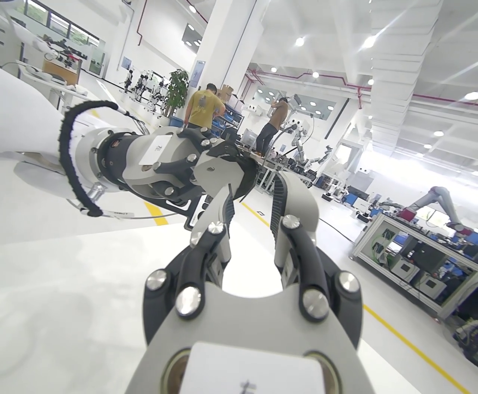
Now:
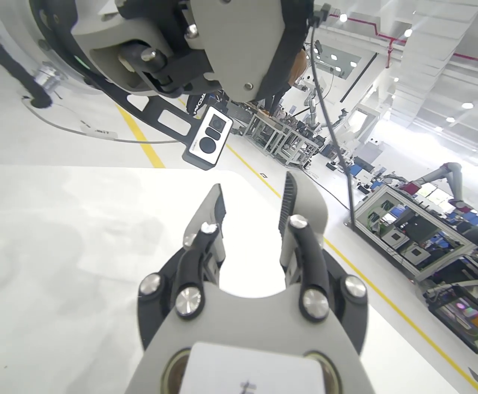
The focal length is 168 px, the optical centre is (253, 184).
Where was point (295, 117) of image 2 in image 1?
[286, 155]
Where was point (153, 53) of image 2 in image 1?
[172, 191]
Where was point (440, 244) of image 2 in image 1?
[454, 272]
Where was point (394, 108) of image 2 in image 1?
[375, 140]
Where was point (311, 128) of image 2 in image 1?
[301, 164]
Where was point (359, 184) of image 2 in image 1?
[358, 213]
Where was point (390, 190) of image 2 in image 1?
[387, 219]
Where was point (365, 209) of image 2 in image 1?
[368, 240]
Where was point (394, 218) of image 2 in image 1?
[399, 247]
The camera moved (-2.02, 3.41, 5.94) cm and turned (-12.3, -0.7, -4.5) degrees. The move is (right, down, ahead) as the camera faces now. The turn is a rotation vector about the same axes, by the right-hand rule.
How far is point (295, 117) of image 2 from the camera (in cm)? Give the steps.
Match in image 1: (286, 155)
Lens distortion: small
Corrected for the turn = (286, 155) rotated by (12.3, 0.7, 4.5) degrees = (294, 119)
Disparity in y = 119 − 117 = 2 px, too small to triangulate
Estimated depth ≈ 410.0 cm
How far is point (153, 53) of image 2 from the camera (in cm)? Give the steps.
Match in image 1: (172, 191)
Lens distortion: small
Corrected for the turn = (172, 191) rotated by (12.3, 0.7, 4.5) degrees = (174, 148)
Disparity in y = 148 − 53 = 95 px
Pixels from centre = 148 − 184 = -36 px
Depth = (focal length × move down − pixels from centre × move ahead) ÷ disparity = (168 × 3.41 − (-36) × 5.94) ÷ 95 = (572.88 − (-213.84)) ÷ 95 = 786.72 ÷ 95 = 8.3 cm
